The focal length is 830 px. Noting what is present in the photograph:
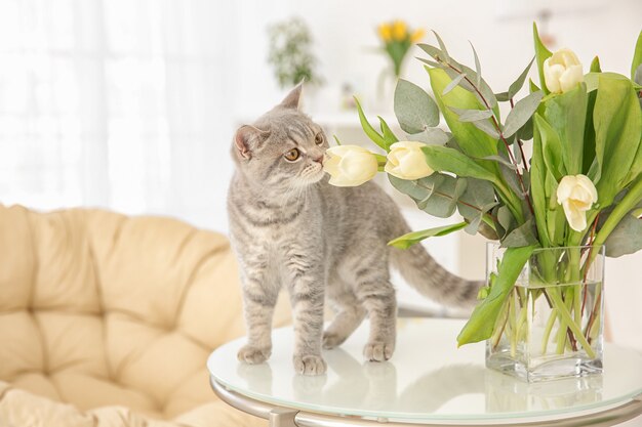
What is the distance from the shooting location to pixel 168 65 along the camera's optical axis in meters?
5.07

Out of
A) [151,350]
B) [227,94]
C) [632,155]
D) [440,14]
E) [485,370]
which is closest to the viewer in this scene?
[632,155]

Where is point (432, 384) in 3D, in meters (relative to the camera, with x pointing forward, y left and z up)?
(1.28, -0.17, -0.26)

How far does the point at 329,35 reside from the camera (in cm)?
523

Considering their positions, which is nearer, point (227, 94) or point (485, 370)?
point (485, 370)

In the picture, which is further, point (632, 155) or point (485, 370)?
point (485, 370)

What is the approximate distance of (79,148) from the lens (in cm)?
481

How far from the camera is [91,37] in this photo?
4.80 metres

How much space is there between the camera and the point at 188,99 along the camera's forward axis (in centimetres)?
517

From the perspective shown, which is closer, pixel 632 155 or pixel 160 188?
pixel 632 155

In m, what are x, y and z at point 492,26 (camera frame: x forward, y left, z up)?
(4.23, -0.88, 0.96)

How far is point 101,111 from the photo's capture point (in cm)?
485

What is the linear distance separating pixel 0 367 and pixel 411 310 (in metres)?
2.49

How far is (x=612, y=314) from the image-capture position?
3619 mm

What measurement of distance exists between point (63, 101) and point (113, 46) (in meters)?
0.45

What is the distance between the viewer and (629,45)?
354 centimetres

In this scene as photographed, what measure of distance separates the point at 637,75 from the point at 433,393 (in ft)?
1.77

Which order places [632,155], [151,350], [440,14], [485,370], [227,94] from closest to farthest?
[632,155], [485,370], [151,350], [440,14], [227,94]

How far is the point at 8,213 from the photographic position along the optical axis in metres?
2.35

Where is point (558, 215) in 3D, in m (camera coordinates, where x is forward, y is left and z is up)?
(1.16, -0.33, 0.00)

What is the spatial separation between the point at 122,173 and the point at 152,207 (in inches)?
11.0

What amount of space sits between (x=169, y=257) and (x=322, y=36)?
3168 mm

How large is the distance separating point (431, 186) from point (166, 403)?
1.35 meters
